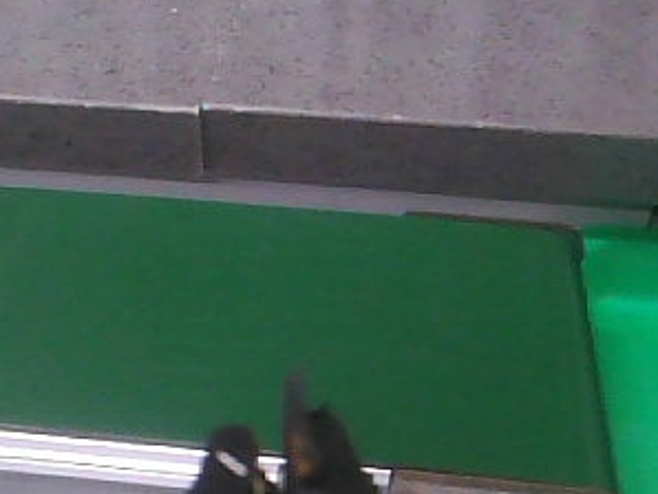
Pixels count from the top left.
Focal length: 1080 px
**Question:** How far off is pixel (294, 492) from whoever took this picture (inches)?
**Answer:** Looks like 3.8 in.

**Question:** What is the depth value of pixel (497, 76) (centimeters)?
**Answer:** Looks like 55.7 cm.

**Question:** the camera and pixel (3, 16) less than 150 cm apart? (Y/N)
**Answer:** Y.

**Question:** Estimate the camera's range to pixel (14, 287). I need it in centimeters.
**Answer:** Maybe 44.9 cm.

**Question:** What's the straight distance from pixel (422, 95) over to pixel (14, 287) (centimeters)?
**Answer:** Around 21.9 cm.

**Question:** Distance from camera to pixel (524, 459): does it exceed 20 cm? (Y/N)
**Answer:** Y.

